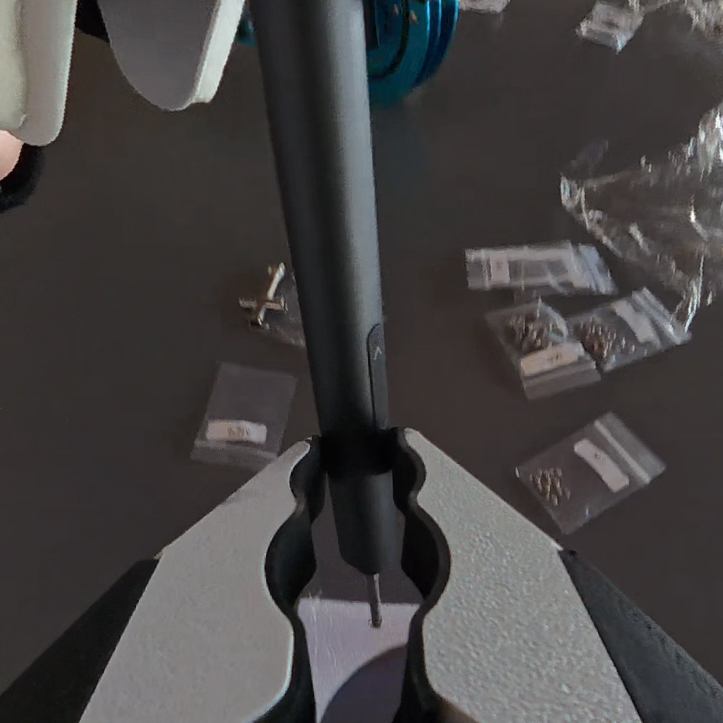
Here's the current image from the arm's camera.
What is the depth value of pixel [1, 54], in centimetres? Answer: About 10.4 cm
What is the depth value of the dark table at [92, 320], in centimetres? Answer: About 34.6 cm
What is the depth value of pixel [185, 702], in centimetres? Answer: About 6.4 cm
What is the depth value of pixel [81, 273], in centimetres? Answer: About 37.0 cm
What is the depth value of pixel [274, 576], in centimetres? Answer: About 8.9 cm
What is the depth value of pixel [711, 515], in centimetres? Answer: About 26.8 cm
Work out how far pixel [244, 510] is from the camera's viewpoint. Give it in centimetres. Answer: About 10.2 cm
